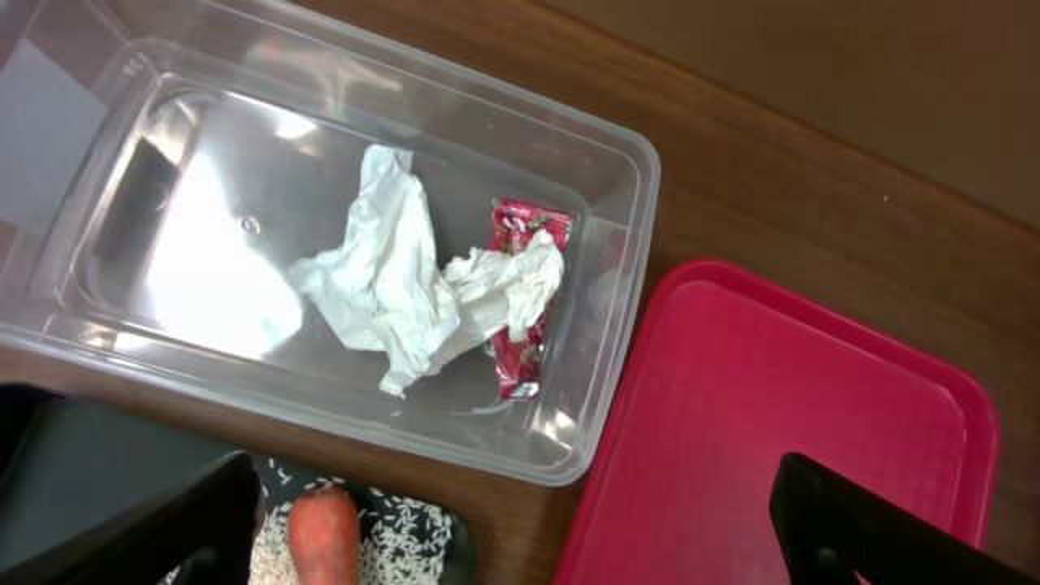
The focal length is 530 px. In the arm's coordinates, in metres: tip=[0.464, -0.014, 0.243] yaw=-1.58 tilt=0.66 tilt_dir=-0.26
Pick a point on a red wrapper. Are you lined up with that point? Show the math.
Red wrapper: at (522, 218)
Spot straight below the gripper: (445, 415)
Gap right in the image ≈ 0.045 m
Gap up in the image ≈ 0.127 m
Image right, in the arm's axes = (cos(yaw), sin(yaw)) = (cos(-1.58), sin(-1.58)) = (-0.009, -1.000)
Image up, in the arm's axes = (-sin(yaw), cos(yaw)) = (1.000, -0.009)
Move = gap right · image right + gap up · image up = 0.045 · (-0.009, -1.000) + 0.127 · (1.000, -0.009) = (0.127, -0.046) m
Target = tip + move = (0.464, -0.014) + (0.127, -0.046) = (0.591, -0.060) m
Distance to move = √(0.127² + (-0.046)²) = 0.135 m
Lined up (within 0.02 m)? 0.135 ≥ 0.02, so no
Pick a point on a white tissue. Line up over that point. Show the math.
White tissue: at (410, 311)
Spot straight below the gripper: (445, 415)
Gap right in the image ≈ -0.024 m
Gap up in the image ≈ 0.061 m
Image right, in the arm's axes = (cos(yaw), sin(yaw)) = (cos(-1.58), sin(-1.58)) = (-0.009, -1.000)
Image up, in the arm's axes = (-sin(yaw), cos(yaw)) = (1.000, -0.009)
Move = gap right · image right + gap up · image up = -0.024 · (-0.009, -1.000) + 0.061 · (1.000, -0.009) = (0.061, 0.023) m
Target = tip + move = (0.464, -0.014) + (0.061, 0.023) = (0.525, 0.009) m
Distance to move = √(0.061² + 0.023²) = 0.065 m
Lined up before moving (within 0.02 m)? 0.065 ≥ 0.02, so no
